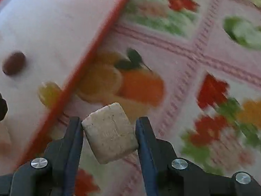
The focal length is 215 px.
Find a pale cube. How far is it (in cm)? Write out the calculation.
Pixel: (110, 137)
Edge pixels: (101, 107), (122, 158)
Span in the image = √((122 − 101)² + (158 − 107)²) = 55 px
True span ≈ 2.8 cm
Distance from the camera = focal length × true span ÷ span in the image = 215 × 2.8 ÷ 55 = 10.9 cm
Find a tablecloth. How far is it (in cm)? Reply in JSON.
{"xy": [230, 51], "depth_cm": 20.9}
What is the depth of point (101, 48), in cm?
24.4
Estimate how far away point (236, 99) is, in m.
0.18
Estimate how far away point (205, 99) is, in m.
0.19
